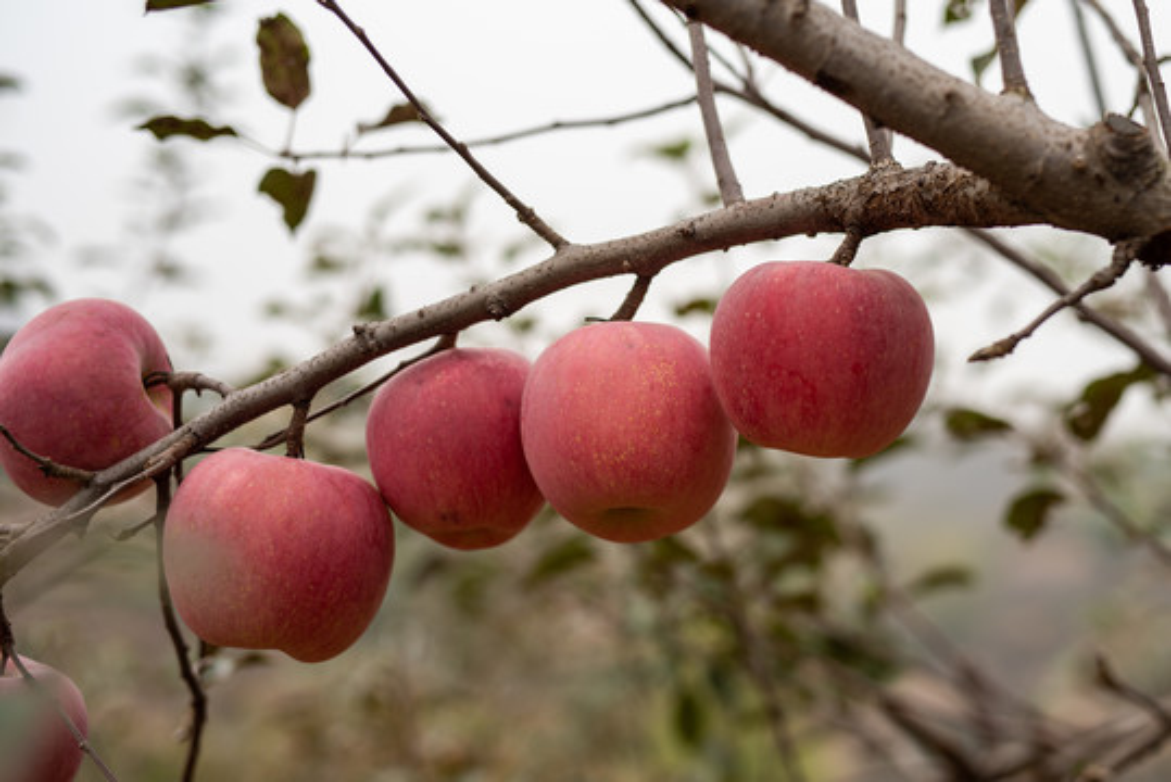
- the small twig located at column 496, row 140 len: 17.5 centimetres
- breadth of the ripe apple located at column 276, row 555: 8.2 centimetres
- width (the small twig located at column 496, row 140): 0.4 centimetres
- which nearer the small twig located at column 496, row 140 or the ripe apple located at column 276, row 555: the ripe apple
